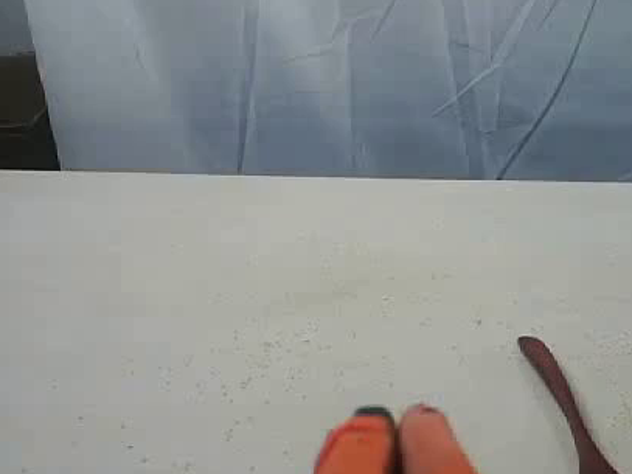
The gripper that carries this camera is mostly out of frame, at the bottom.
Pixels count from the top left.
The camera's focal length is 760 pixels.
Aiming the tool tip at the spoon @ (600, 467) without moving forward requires 97 mm to the right and 150 mm down.
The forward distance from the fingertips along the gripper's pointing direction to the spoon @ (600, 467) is 207 mm.
